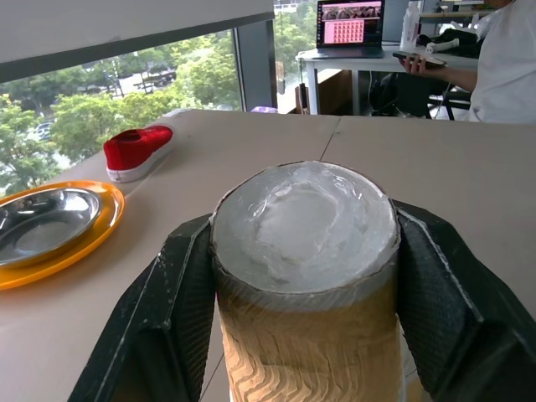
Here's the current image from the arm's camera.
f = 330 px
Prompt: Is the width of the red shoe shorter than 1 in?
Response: No.

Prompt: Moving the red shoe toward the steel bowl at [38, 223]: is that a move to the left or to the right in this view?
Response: Left.

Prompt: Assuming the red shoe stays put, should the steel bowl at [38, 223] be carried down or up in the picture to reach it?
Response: Up.

